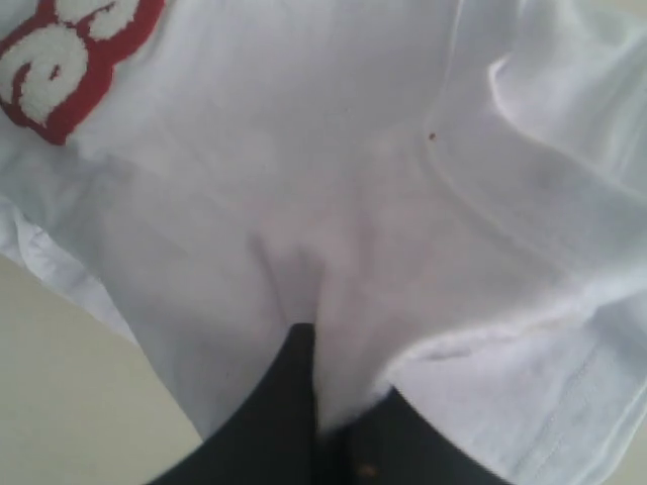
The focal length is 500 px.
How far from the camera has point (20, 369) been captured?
29.4cm

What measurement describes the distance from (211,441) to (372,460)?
2.2 cm

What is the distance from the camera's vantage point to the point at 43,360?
0.290 m

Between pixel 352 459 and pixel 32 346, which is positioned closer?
pixel 352 459

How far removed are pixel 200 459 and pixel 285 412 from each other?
0.016 meters

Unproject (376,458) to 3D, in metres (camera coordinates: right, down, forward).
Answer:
(0.007, 0.031, 0.066)

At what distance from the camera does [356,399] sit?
0.272 feet

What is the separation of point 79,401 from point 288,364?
24.5cm

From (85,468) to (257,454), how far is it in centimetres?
27.7

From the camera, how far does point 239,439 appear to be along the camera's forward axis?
0.232 ft

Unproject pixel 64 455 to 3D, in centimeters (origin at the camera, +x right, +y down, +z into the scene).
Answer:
(-14.9, 13.4, 29.1)

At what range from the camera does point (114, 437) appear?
0.282 meters

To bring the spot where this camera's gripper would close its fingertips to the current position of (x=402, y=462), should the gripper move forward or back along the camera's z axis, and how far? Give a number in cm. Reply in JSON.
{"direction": "back", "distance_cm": 5.5}

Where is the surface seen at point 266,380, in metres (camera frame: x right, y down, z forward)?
(-0.010, 0.028, 0.089)

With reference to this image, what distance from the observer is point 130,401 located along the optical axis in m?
0.279

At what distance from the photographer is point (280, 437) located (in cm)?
7.1

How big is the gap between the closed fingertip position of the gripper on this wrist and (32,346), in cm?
24.1

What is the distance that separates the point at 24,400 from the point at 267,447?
291 millimetres

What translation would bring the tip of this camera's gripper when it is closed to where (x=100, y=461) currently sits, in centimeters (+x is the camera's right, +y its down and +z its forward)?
(-12.5, 10.3, 16.4)

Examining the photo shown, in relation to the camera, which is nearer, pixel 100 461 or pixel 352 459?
pixel 352 459

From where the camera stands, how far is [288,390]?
0.085 meters

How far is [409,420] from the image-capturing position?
0.077 m

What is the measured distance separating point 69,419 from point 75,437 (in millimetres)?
10
